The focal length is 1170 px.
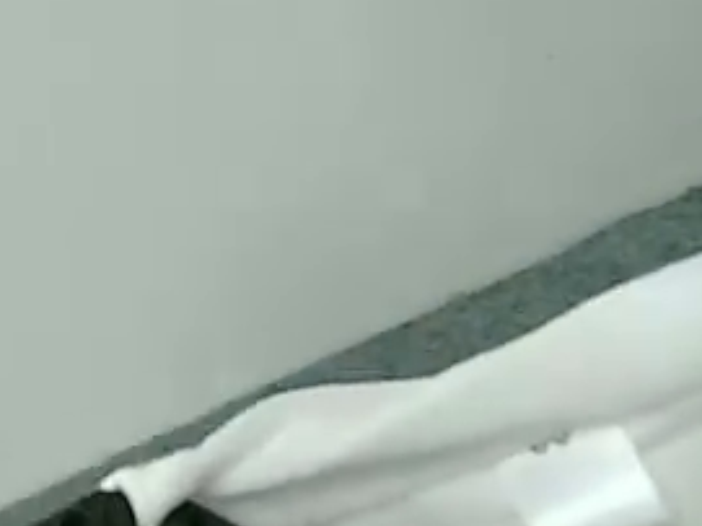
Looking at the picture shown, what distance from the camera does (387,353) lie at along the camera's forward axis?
0.652m

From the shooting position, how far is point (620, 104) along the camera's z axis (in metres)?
0.648

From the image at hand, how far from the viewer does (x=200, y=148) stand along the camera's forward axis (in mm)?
556

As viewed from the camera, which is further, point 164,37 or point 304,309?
point 304,309

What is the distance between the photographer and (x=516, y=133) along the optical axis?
0.631m

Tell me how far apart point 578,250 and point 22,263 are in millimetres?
321

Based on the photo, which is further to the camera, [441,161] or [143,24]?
[441,161]

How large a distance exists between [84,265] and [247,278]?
89mm

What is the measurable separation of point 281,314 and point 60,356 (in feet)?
0.393

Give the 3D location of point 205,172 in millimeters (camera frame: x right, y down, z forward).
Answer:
(-70, -44, 564)

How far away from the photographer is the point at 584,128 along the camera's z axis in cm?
64.6

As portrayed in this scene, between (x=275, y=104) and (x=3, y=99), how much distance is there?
0.429 ft

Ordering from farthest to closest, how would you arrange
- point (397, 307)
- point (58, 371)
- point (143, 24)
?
point (397, 307) → point (58, 371) → point (143, 24)

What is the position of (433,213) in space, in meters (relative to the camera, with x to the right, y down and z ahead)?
(0.044, -0.026, 0.634)

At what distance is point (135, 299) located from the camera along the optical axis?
1.897 feet

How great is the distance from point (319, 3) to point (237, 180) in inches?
3.60

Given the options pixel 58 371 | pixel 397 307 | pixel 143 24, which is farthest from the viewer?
pixel 397 307

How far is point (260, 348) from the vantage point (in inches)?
24.63

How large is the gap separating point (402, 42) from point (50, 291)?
208 millimetres

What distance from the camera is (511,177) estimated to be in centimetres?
64.3

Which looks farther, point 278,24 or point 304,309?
point 304,309

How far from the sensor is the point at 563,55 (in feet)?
2.032

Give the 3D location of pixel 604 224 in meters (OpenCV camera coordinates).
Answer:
(0.142, -0.021, 0.687)
